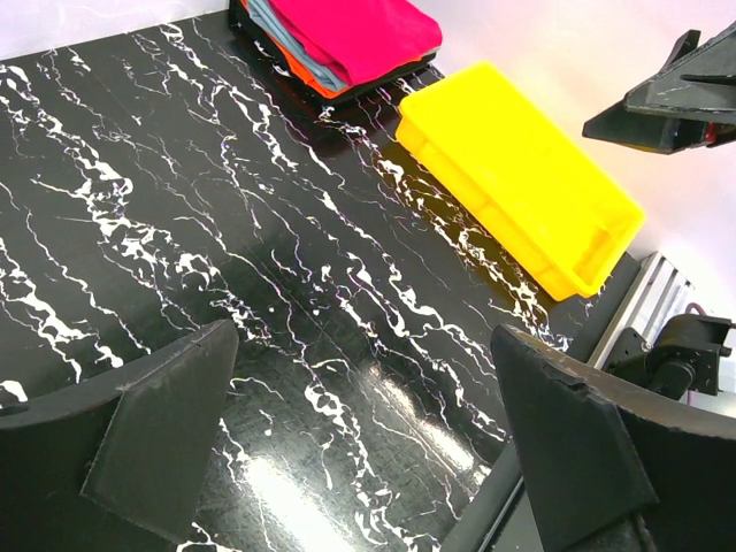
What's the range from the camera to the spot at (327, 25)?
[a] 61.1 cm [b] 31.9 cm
[a] 61.1 cm

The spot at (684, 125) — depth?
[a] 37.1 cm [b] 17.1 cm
[a] 37.1 cm

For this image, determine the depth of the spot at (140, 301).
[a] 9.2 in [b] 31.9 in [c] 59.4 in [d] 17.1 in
[d] 17.1 in

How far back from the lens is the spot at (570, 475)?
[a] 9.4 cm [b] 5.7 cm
[a] 9.4 cm

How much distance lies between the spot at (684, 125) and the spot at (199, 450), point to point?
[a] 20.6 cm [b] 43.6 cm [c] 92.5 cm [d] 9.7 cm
[b] 43.6 cm

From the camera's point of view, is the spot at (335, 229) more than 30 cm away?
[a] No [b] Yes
[b] Yes

